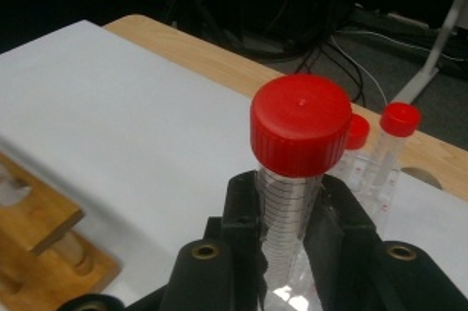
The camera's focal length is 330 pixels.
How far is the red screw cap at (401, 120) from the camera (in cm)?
18.4
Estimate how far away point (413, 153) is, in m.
0.377
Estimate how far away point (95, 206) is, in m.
0.301
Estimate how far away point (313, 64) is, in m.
1.609
